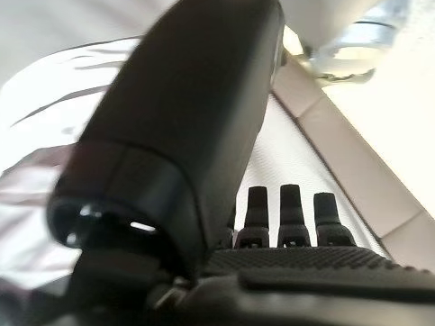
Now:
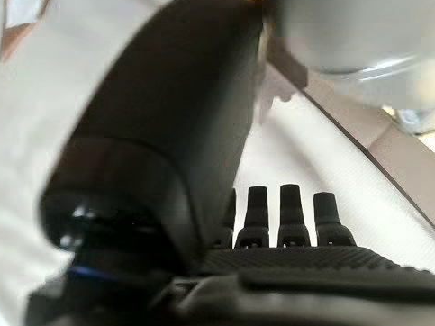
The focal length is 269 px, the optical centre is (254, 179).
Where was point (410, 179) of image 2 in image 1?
[330, 148]
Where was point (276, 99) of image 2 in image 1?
hidden
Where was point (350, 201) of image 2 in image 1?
[270, 157]
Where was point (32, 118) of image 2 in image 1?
out of view
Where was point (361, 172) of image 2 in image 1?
[285, 135]
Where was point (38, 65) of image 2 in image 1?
out of view
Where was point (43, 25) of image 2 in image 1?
out of view
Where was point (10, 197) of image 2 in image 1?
out of view
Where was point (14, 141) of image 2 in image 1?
out of view
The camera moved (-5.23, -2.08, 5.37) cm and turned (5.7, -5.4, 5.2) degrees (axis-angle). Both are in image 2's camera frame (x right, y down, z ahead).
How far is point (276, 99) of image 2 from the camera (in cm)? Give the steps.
Same point in image 1: hidden, so can't triangulate
Depth ≈ 33.0 cm
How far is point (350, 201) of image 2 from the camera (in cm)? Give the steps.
Same point in image 1: (270, 157)
Lens distortion: small
Without the rotation = (270, 157) rotated by (-5.7, 5.4, -5.2) degrees = (295, 181)
Parallax in x = 295 - 350 = -55 px
Pixels from centre = 295 - 254 = 41 px
Depth = (focal length * move right - pixels from centre * move ahead) / parallax = (269 * (-5.23) - 41 * 5.37) / (-55) = (-1406.87 - 220.17) / (-55) = -1627.04 / (-55) = 29.6 cm
